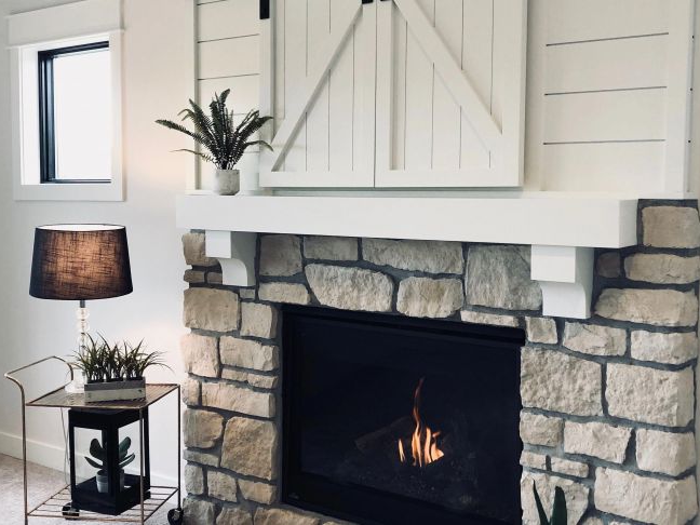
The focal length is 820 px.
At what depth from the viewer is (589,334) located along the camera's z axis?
7.95 feet

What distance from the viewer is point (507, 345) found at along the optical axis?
264cm

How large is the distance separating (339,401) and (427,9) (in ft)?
4.64

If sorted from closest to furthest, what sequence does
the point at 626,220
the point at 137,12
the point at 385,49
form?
the point at 626,220
the point at 385,49
the point at 137,12

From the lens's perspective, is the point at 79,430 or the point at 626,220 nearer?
the point at 626,220

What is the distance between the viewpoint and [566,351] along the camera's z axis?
248cm

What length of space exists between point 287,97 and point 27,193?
1.82 m

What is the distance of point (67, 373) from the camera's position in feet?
13.1

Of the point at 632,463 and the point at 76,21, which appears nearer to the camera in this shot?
the point at 632,463

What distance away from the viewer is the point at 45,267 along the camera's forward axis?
3.11 metres

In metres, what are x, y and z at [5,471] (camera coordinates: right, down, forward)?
(-1.71, 1.04, 4.07)

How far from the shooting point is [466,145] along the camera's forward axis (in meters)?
2.60

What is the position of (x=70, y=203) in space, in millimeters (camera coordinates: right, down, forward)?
(-1348, -284, 3946)

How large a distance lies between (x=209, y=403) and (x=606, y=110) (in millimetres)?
1851

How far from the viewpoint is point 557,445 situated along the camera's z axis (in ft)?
8.23

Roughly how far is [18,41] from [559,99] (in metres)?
2.82

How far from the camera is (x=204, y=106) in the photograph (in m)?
3.23

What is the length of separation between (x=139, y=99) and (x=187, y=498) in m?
1.72

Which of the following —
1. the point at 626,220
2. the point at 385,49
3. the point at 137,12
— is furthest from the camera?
the point at 137,12

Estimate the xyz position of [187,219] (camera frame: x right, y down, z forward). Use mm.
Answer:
(-598, -157, 3016)

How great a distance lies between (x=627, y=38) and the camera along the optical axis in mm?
2332

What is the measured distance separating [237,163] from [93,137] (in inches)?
48.4
